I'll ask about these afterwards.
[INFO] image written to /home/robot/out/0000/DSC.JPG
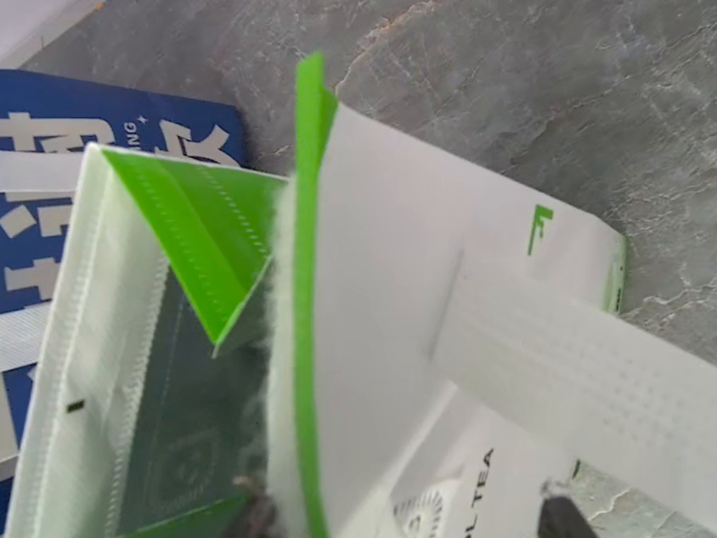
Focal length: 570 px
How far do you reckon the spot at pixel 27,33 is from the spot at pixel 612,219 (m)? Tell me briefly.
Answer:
Around 0.619 m.
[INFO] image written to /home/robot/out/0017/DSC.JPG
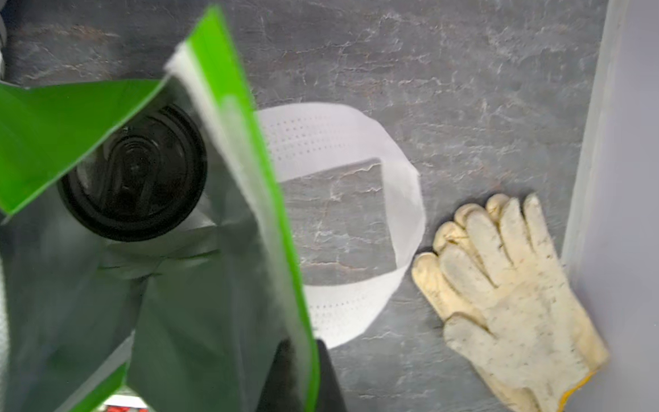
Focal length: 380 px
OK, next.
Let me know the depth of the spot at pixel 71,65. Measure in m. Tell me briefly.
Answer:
Somewhere near 0.311 m.
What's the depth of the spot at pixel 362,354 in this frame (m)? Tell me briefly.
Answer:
0.427 m.
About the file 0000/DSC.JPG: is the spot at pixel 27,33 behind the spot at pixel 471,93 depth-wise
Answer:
yes
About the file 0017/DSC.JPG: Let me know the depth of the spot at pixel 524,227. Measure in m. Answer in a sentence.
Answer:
The spot at pixel 524,227 sits about 0.440 m away.
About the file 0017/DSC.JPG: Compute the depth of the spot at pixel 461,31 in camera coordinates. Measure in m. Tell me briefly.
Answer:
Maybe 0.404 m.
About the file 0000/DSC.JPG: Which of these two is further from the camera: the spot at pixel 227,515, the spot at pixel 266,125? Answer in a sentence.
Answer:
The spot at pixel 266,125 is more distant.
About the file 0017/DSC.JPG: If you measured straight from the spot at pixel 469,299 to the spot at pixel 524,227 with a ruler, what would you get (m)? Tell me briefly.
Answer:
Estimated: 0.094 m.
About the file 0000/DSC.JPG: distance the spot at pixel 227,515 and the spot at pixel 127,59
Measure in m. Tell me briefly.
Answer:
roughly 0.489 m
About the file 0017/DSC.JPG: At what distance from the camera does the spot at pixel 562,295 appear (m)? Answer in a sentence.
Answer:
Its depth is about 0.462 m.
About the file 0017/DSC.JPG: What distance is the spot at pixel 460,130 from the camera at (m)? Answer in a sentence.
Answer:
It's roughly 0.420 m from the lens.
